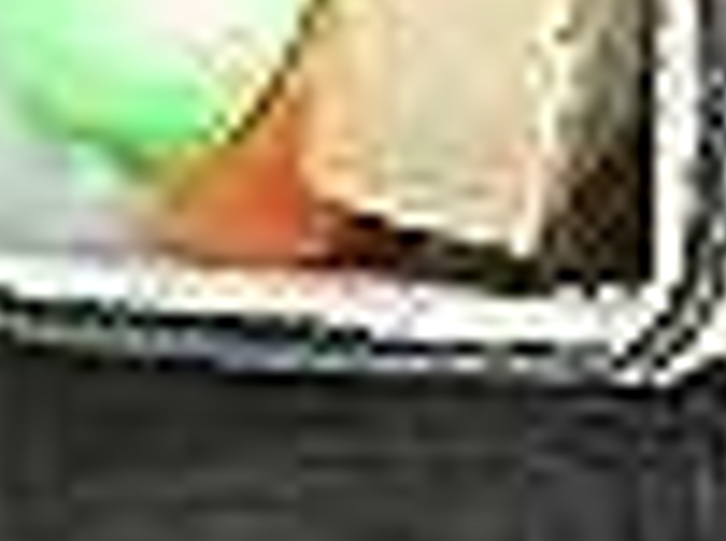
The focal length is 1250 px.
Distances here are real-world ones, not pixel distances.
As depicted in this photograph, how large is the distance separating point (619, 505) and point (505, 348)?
193 millimetres

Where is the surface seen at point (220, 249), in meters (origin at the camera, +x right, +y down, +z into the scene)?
(-0.052, -0.009, 0.490)

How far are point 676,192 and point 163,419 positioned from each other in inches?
14.70

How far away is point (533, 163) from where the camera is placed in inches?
13.24

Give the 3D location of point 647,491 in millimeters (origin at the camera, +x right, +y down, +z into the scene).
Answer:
(112, 86, 484)

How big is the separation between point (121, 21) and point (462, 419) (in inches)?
8.37

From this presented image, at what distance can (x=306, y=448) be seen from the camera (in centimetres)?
57.2

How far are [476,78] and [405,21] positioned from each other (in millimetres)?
31

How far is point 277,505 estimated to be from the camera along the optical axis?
580 millimetres

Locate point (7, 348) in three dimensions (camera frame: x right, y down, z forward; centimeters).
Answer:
(-17.6, 3.7, 67.2)

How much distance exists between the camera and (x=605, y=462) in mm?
494

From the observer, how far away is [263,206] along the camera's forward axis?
0.475m

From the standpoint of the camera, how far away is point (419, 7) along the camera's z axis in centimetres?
35.9

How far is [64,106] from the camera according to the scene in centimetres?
48.7

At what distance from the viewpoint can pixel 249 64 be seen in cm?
44.7

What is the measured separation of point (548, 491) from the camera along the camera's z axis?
1.666 ft

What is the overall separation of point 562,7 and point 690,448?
0.212 metres

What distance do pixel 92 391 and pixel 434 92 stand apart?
0.338 metres
